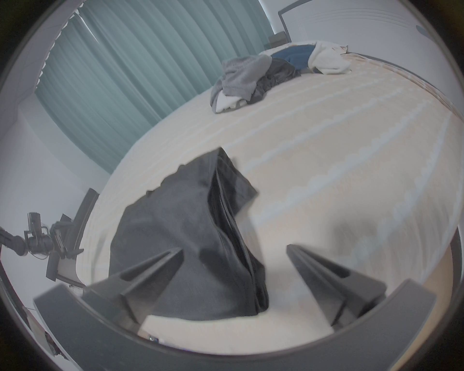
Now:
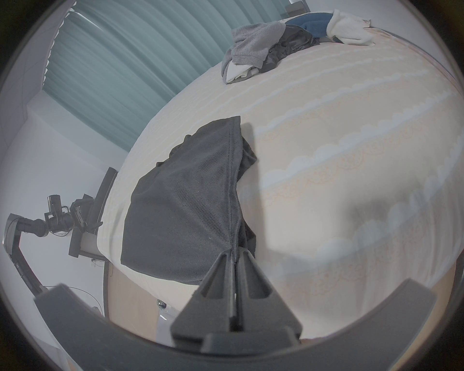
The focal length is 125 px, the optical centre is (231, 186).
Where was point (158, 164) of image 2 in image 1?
[148, 192]
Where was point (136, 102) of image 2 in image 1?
[122, 123]
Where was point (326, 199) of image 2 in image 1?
[323, 224]
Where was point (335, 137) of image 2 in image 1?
[324, 168]
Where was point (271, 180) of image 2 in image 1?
[272, 211]
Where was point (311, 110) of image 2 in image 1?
[300, 143]
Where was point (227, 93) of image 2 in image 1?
[217, 122]
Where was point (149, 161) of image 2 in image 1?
[135, 186]
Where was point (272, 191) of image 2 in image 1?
[274, 222]
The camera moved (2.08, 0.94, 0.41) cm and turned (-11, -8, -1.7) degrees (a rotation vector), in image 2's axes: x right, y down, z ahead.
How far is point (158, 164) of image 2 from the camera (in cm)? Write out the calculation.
Match in image 1: (148, 192)
Lens distortion: too large to triangulate
Depth: about 24.0 cm
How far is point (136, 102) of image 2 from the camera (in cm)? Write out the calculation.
Match in image 1: (122, 123)
Lens distortion: too large to triangulate
Depth: about 128.8 cm
